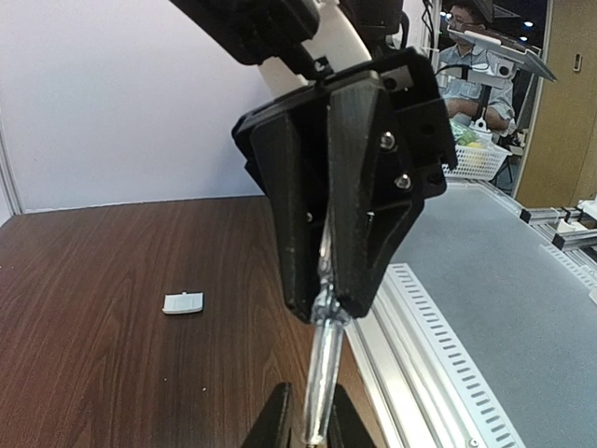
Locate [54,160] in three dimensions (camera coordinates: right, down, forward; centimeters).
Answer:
(-58.7, -17.1, 55.9)

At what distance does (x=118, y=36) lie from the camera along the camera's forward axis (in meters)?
0.471

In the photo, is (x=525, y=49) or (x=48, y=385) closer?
(x=48, y=385)

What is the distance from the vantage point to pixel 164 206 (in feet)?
1.932

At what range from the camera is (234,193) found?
26.80 inches

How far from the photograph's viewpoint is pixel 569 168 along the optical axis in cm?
182.9

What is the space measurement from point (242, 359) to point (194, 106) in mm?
501

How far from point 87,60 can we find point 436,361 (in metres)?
0.795

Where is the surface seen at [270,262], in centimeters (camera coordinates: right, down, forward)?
(-5.2, 4.2, 44.6)

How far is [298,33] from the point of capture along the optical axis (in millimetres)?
96

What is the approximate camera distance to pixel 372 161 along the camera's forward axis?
3.90 inches

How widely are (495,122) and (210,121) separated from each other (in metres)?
1.250

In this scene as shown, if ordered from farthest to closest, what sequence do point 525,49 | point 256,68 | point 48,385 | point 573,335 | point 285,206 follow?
point 256,68 > point 525,49 > point 573,335 > point 48,385 > point 285,206

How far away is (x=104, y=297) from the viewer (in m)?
0.356

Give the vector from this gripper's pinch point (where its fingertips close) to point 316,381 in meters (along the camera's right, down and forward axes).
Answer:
(0.002, -0.013, -0.014)

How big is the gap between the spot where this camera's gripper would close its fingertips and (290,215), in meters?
0.060

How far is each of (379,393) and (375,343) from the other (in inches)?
2.50

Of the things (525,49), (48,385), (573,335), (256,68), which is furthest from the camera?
(256,68)

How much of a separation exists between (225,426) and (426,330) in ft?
0.792

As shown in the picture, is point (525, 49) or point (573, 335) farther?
point (525, 49)

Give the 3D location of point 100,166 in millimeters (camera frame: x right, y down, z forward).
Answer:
(-462, -149, 592)

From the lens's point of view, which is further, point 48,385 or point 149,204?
point 149,204

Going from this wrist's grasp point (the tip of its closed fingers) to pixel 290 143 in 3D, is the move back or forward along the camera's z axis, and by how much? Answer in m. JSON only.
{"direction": "forward", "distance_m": 0.022}

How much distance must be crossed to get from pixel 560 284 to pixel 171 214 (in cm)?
71.3

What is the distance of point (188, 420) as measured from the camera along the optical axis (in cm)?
23.4

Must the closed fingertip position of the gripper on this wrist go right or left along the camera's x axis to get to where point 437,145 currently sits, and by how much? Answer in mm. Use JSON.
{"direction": "right", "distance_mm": 58}

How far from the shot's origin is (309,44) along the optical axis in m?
0.118
